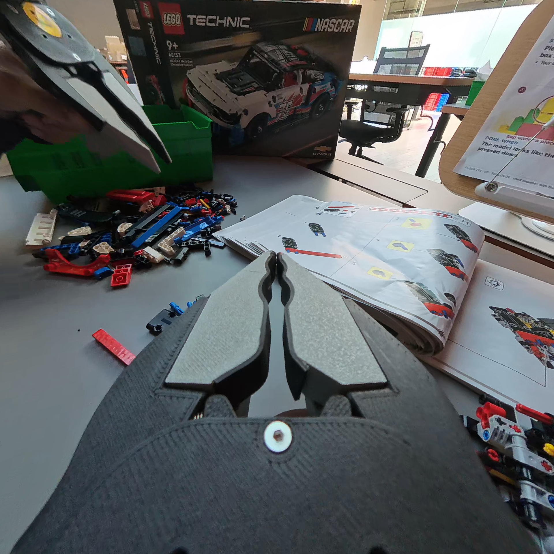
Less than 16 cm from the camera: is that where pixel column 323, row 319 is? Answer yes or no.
Yes.
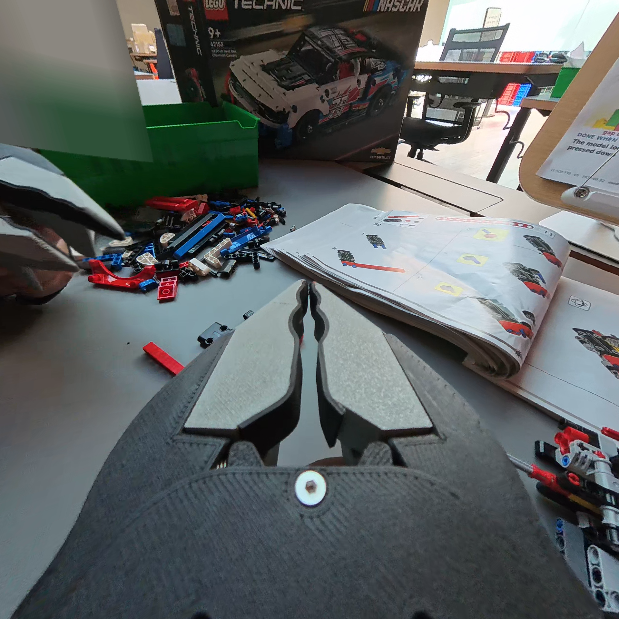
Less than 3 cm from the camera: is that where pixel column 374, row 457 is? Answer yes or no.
No.
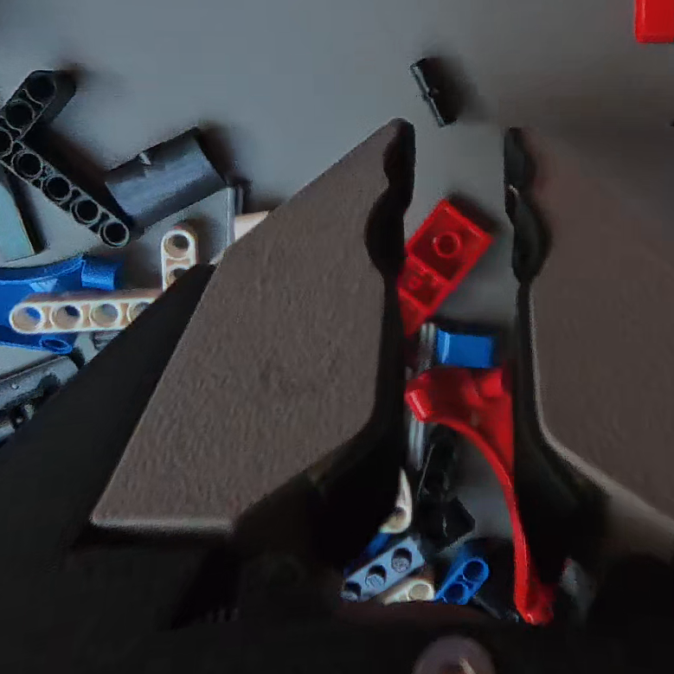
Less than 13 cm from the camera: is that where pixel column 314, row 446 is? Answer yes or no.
Yes.
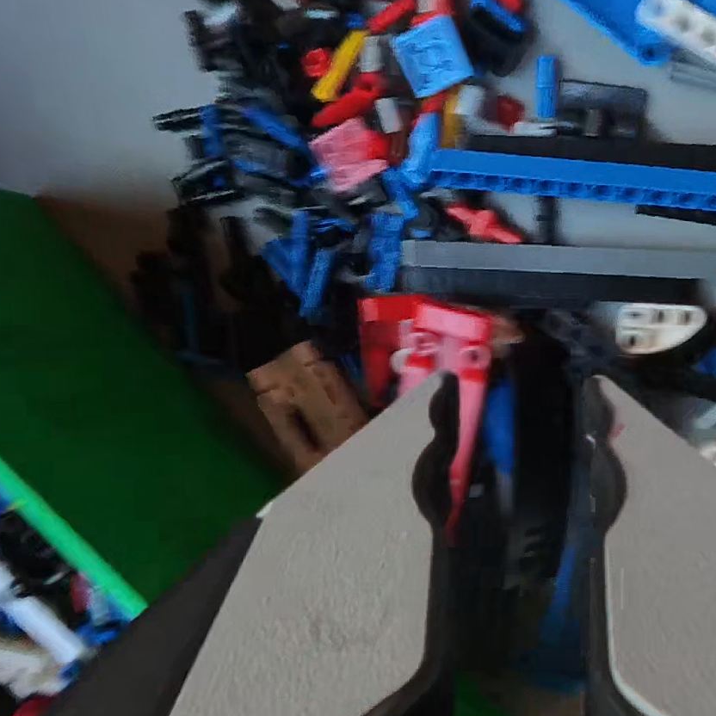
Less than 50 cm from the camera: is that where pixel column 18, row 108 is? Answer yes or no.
Yes.
